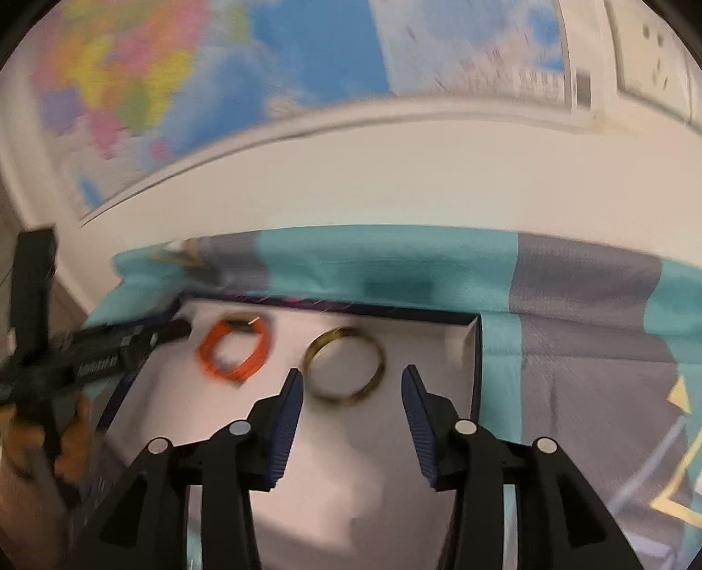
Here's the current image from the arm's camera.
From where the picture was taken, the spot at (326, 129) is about 20.3 centimeters away.
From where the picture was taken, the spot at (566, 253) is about 18.2 centimeters away.
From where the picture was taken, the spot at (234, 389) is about 20.0 centimeters away.
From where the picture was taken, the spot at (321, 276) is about 28.3 centimeters away.
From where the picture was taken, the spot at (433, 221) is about 23.0 centimeters away.
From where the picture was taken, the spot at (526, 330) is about 17.5 centimeters away.
